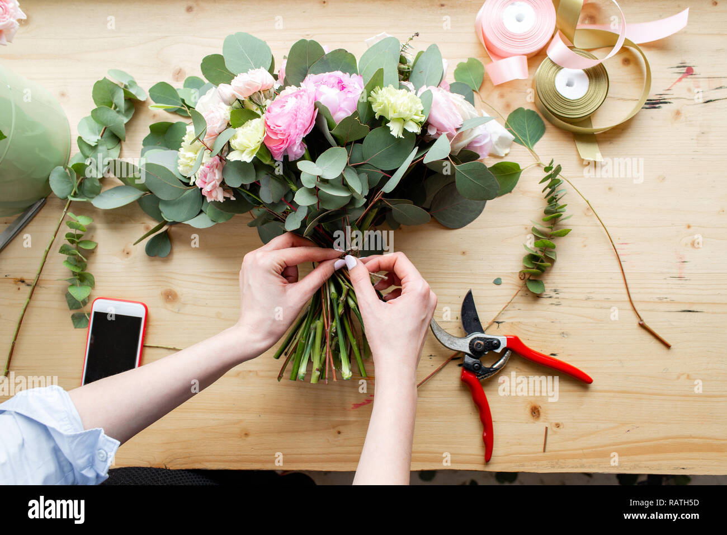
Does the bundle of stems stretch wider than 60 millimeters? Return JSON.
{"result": true}
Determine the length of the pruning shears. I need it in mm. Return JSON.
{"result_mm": 215}
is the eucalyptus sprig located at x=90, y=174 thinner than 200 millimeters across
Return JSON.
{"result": true}
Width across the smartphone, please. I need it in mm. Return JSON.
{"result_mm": 74}
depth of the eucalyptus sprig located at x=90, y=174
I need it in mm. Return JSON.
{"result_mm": 656}
